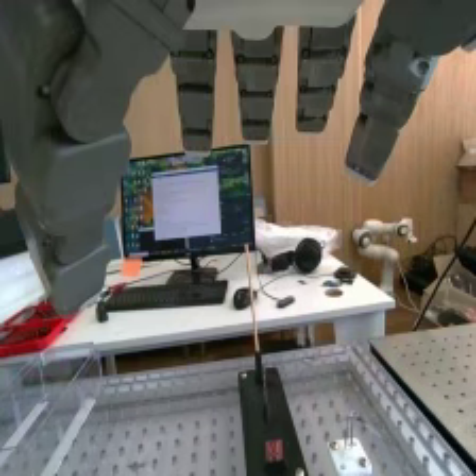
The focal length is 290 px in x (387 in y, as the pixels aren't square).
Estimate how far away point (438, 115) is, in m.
2.949
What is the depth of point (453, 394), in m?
0.424
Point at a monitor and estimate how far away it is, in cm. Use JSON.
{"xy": [175, 205], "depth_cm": 119.2}
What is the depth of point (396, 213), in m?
2.985
